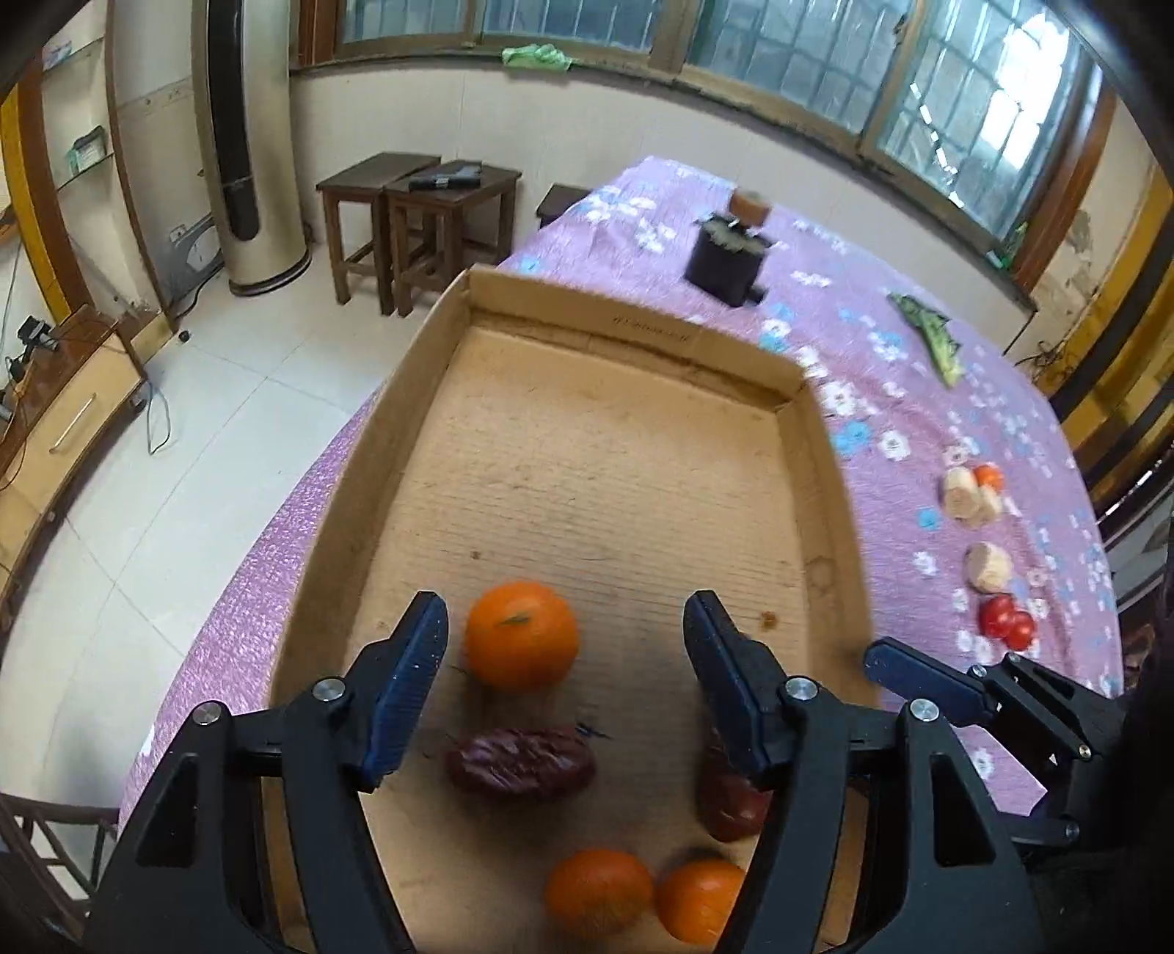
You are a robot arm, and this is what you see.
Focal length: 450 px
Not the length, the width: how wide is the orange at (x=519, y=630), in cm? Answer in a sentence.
Measured across, the orange at (x=519, y=630) comes to 3.4cm.

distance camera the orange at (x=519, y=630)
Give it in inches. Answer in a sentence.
The orange at (x=519, y=630) is at a depth of 4.9in.

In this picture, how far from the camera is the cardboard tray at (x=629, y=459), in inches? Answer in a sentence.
The camera sees the cardboard tray at (x=629, y=459) at a depth of 8.2in.

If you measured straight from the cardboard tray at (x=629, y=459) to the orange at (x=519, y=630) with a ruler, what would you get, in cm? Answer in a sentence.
In the real scene, the cardboard tray at (x=629, y=459) and the orange at (x=519, y=630) are separated by 10.8cm, point to point.

